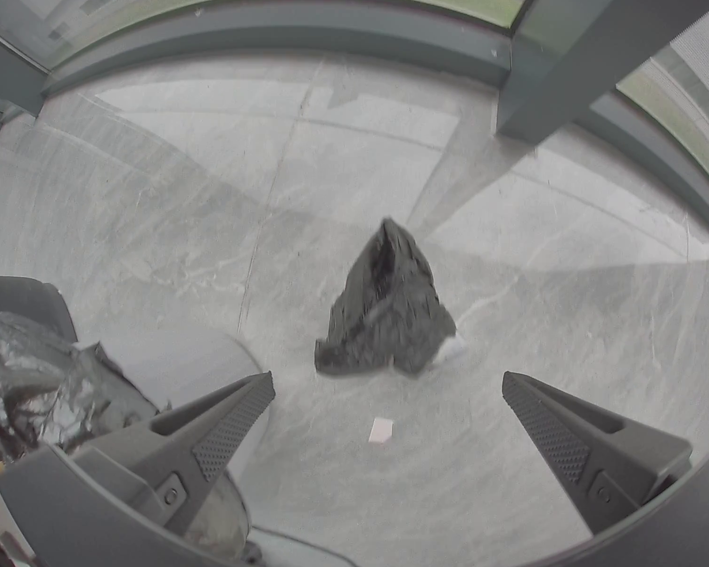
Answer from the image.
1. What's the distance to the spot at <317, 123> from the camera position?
Along the camera's viewing axis, the spot at <317, 123> is 273 mm out.
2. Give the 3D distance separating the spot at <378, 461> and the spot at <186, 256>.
The 3D distance between the spot at <378, 461> and the spot at <186, 256> comes to 374 mm.
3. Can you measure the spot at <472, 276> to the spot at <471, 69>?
The actual distance between the spot at <472, 276> and the spot at <471, 69> is close to 279 mm.
